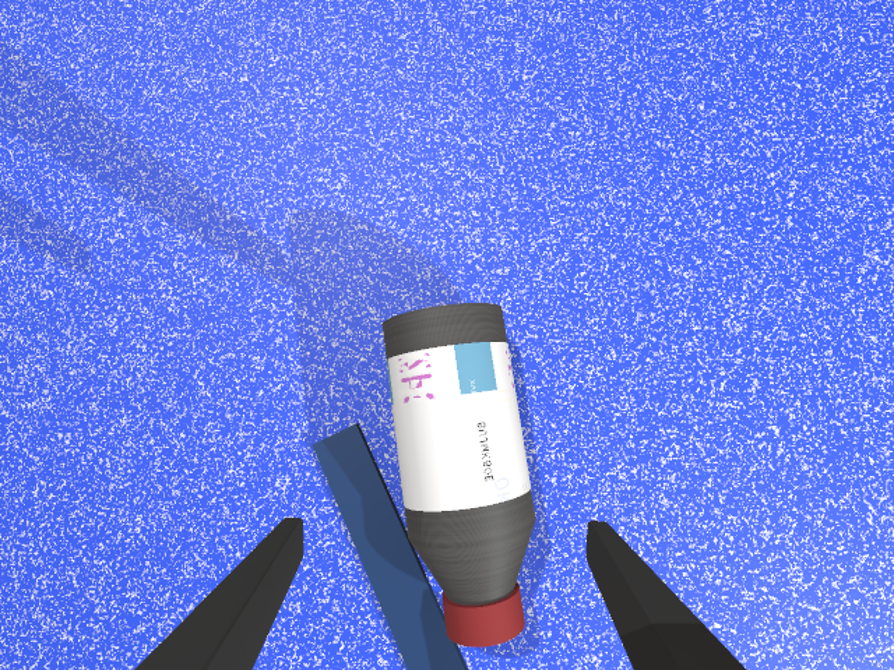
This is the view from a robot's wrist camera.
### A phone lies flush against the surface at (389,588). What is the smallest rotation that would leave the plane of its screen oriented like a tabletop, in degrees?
0

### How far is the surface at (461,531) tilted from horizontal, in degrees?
5

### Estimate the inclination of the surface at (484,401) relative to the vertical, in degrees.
62

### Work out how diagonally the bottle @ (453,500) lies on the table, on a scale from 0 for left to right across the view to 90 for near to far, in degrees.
82

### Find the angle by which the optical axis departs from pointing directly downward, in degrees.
9

